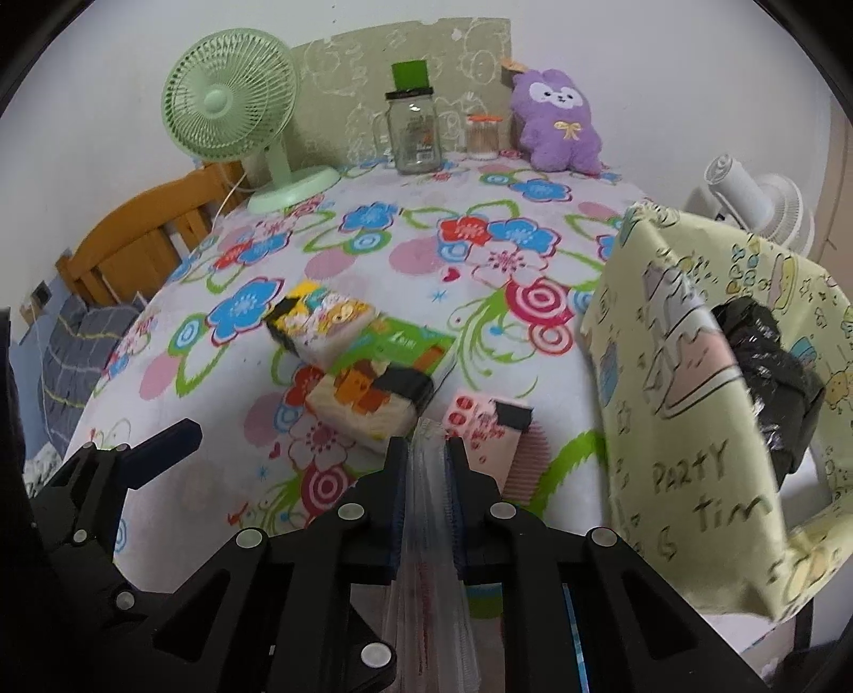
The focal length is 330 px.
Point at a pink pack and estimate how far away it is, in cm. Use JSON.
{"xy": [487, 425], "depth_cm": 15.7}
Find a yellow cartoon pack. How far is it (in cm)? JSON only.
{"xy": [319, 325], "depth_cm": 20.0}
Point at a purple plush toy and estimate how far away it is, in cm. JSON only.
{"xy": [561, 125], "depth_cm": 36.3}
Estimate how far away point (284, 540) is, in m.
0.068
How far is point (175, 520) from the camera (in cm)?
14.2
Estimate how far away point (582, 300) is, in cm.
21.6
